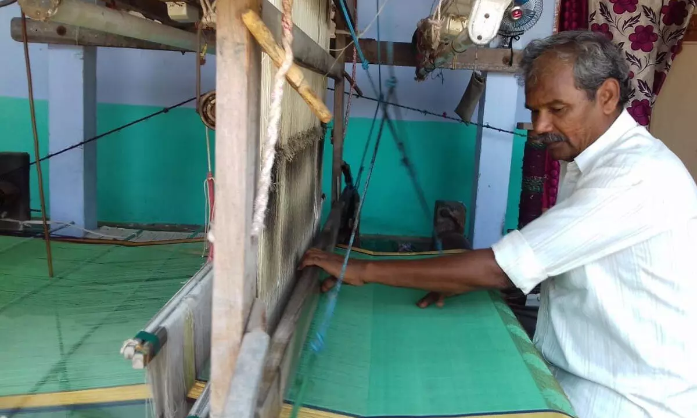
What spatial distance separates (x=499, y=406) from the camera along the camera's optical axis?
3.60 ft

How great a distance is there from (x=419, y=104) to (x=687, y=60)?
5.89ft

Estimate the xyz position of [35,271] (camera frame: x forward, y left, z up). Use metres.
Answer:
(2.11, 1.24, -0.25)

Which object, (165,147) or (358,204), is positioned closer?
(358,204)

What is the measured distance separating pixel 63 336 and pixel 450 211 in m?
1.70

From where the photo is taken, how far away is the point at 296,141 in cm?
137

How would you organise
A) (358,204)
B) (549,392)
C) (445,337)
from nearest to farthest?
1. (549,392)
2. (445,337)
3. (358,204)

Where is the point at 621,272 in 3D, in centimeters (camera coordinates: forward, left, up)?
(122, -63, -15)

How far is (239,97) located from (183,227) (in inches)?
135

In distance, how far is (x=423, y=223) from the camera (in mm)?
4125

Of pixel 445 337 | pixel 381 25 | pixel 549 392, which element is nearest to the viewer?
pixel 549 392

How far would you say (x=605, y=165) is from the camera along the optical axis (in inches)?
49.1

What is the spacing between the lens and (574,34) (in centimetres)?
131

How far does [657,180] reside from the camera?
3.85 feet

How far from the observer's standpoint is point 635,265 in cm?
121

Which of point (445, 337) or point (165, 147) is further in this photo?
point (165, 147)

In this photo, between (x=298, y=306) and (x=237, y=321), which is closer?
(x=237, y=321)

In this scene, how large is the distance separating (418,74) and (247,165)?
1.92 meters

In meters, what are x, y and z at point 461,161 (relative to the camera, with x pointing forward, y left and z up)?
(4.04, -0.86, 0.36)

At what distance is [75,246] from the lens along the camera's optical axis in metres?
2.41

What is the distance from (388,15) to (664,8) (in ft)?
5.79

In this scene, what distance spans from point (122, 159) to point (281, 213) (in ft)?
10.8

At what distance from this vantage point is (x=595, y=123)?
1.32m
